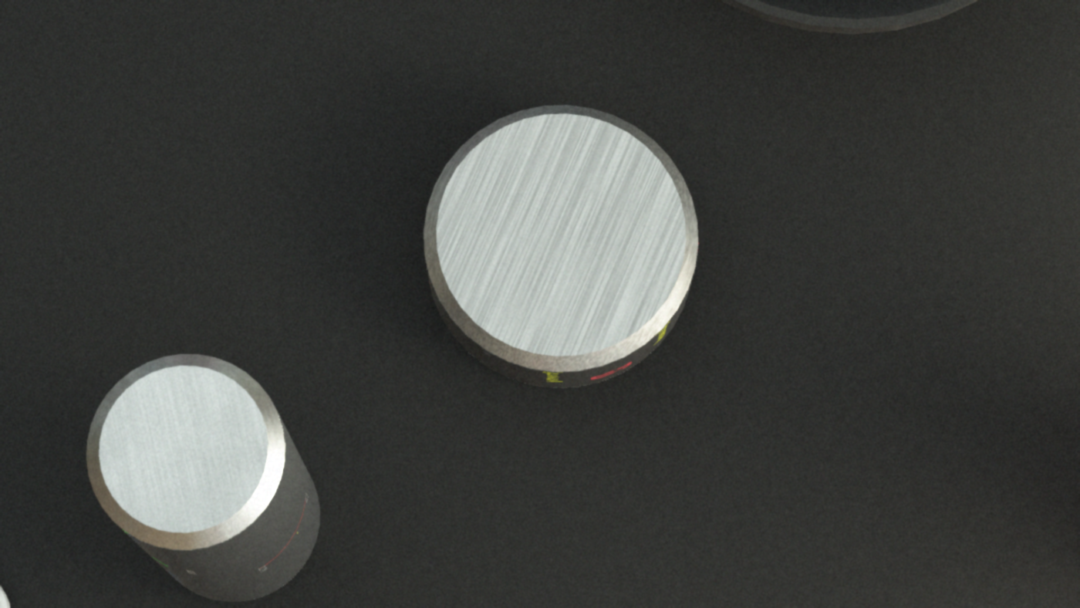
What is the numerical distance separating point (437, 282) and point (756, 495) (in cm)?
12.1

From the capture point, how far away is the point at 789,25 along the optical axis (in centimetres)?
83.8

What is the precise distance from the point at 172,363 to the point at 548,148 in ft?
0.545

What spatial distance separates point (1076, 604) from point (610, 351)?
0.167m

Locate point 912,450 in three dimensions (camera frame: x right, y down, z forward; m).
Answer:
(0.118, 0.046, 0.860)

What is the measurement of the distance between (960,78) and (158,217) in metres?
0.264

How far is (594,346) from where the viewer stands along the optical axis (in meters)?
0.831

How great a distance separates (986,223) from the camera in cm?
87.6

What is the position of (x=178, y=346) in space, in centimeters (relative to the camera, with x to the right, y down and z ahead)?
(-11.5, 1.3, 86.6)

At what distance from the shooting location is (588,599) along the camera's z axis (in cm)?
84.9

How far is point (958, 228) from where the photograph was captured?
87.5 centimetres

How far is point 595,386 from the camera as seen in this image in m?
0.864

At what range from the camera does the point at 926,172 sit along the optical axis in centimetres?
87.9

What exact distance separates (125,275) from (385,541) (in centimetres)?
12.0

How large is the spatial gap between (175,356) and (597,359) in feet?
0.501

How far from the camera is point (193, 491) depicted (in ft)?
2.365

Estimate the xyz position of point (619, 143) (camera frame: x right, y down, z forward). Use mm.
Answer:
(25, -50, 845)

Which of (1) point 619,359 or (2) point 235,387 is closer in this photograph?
(2) point 235,387

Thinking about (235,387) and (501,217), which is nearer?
(235,387)

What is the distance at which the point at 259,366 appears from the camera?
86.5cm
